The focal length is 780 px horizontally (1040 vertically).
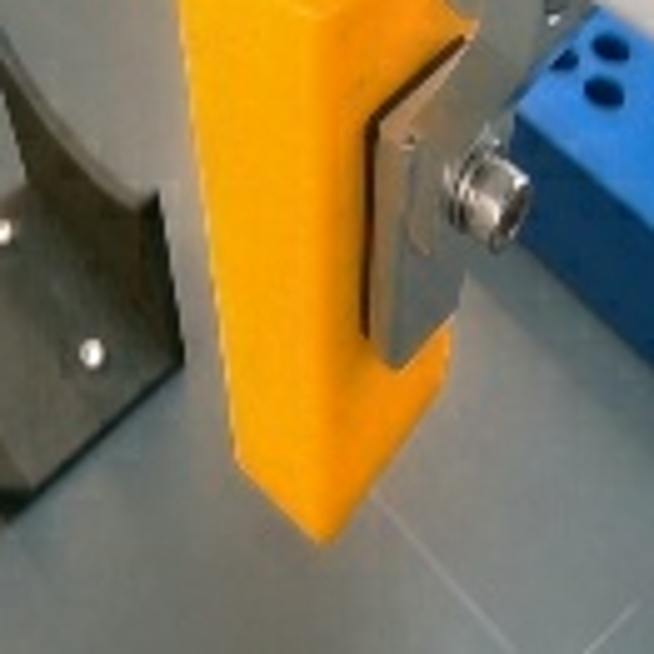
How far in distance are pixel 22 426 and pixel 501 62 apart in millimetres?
260

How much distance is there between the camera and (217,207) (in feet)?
0.478

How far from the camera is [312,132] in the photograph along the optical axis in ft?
0.400

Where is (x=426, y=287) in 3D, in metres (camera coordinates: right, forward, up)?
(0.018, 0.142, 0.005)

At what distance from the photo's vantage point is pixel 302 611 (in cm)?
28.6

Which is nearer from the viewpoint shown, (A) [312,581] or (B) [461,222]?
(B) [461,222]

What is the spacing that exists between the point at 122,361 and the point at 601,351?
0.693 feet

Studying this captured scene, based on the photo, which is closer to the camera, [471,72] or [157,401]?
[471,72]

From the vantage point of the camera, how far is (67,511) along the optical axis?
1.005ft

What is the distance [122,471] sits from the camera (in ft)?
1.037

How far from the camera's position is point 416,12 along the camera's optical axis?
124mm

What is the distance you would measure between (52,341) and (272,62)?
0.817ft

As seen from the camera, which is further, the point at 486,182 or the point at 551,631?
the point at 551,631

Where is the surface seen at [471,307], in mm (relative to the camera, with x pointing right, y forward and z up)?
(67, 361, 6)

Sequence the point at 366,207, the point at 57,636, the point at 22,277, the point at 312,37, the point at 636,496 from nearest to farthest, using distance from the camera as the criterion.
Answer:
1. the point at 312,37
2. the point at 366,207
3. the point at 57,636
4. the point at 636,496
5. the point at 22,277

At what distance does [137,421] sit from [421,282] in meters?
0.215

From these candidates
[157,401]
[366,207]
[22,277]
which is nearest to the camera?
[366,207]

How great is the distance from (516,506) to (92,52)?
0.307m

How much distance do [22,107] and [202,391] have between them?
0.402 feet

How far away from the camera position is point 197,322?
1.168 ft

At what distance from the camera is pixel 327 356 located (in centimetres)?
14.9

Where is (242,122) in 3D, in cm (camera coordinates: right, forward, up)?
(-1.4, 13.0, 2.5)

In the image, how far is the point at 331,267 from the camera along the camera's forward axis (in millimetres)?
137
